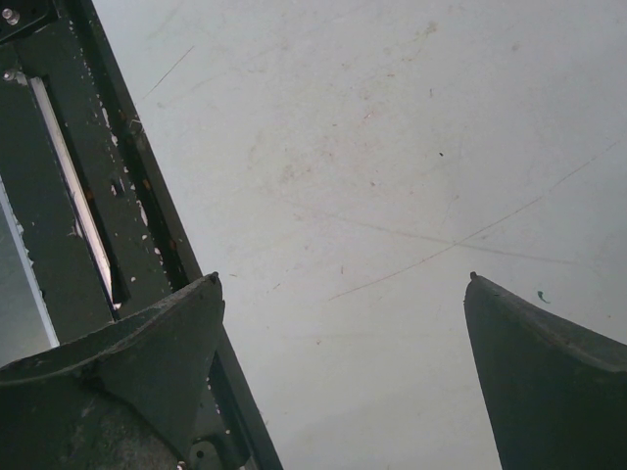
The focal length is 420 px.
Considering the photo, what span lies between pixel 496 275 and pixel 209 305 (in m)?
0.261

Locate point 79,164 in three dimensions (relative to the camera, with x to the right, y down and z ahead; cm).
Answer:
(-21.5, -6.5, 40.5)

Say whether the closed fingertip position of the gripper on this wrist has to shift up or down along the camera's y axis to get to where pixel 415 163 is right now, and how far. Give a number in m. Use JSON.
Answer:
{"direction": "up", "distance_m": 0.076}

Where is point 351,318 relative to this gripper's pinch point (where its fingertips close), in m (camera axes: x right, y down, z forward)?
(0.021, 0.052, 0.200)

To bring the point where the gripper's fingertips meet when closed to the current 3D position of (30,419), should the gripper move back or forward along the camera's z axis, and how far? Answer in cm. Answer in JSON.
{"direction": "back", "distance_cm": 8.9}

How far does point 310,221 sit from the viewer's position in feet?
1.181

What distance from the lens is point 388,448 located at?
33.7cm

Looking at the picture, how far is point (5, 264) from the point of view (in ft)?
1.355

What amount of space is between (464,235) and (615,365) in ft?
0.899

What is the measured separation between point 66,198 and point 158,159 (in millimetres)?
93

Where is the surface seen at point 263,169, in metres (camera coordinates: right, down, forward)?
(-0.043, -0.056, 0.371)

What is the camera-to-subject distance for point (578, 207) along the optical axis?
31.5 cm

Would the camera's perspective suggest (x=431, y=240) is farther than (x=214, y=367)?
No

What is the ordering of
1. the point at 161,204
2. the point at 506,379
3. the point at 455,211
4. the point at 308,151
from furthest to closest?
the point at 161,204 → the point at 308,151 → the point at 455,211 → the point at 506,379

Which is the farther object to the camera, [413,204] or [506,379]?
[413,204]

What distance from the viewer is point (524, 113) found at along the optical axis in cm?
32.7

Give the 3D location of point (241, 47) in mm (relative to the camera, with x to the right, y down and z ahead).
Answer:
(-64, -167, 381)

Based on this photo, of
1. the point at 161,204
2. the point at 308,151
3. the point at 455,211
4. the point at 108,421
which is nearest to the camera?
the point at 108,421

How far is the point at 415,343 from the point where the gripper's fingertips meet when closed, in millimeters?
213

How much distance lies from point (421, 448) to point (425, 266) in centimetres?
14.6

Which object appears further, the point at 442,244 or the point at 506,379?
the point at 442,244

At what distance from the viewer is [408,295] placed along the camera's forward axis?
340 millimetres

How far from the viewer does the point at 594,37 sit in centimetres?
31.8

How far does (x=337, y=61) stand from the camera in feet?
1.187

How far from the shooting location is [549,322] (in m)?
0.094

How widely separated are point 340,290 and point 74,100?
0.999ft

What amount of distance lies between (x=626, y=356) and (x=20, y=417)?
98 mm
